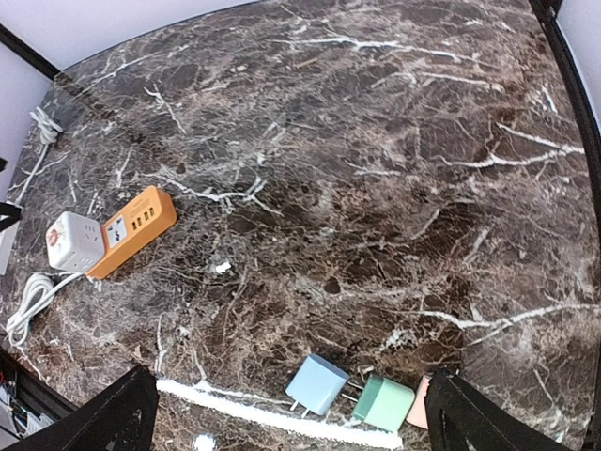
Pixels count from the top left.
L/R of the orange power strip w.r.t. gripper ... Left
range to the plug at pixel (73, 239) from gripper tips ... 0.34m
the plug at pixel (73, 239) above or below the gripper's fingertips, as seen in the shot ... Above
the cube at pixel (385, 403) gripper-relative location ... 0.08m to the right, 0.15m down, 0.09m forward
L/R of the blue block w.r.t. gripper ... Right
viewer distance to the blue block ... 0.26m
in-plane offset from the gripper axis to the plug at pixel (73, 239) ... 0.26m to the left, 0.06m down
